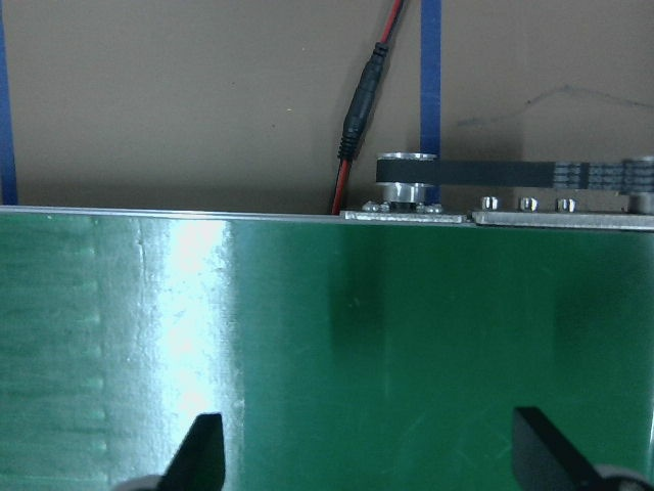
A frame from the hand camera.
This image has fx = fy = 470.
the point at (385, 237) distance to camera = 18.4 cm.
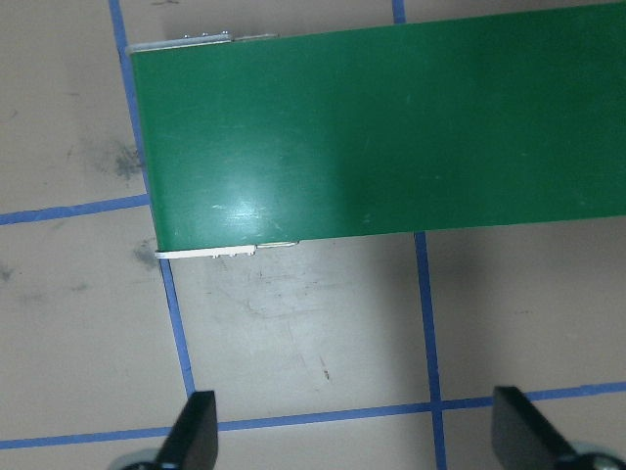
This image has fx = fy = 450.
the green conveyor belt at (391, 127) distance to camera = 33.7 cm.
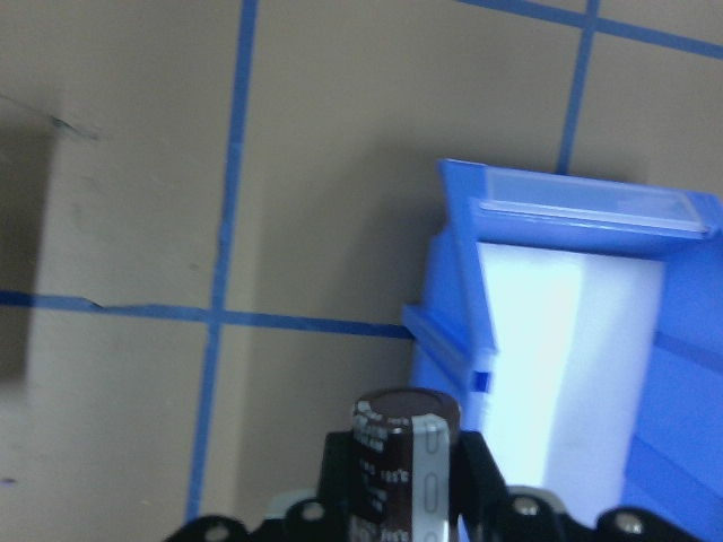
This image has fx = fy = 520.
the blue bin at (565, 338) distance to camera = 39.8 cm.
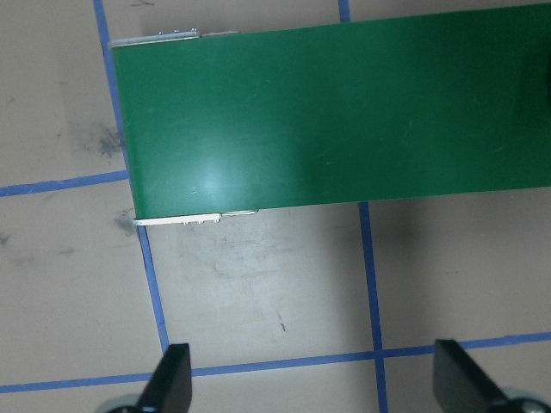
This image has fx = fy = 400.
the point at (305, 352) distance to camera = 45.3 cm.
